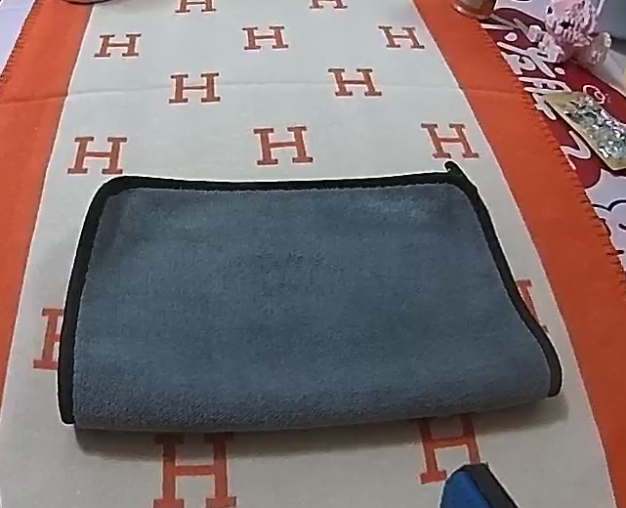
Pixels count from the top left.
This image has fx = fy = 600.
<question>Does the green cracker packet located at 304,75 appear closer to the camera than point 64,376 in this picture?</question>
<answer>Green cracker packet not visible.</answer>
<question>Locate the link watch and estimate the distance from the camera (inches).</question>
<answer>No link watch visible.</answer>
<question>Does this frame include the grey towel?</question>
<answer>Yes.</answer>
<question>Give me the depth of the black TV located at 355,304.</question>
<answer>Not in view.</answer>
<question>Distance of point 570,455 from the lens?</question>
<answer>13.4 inches.</answer>
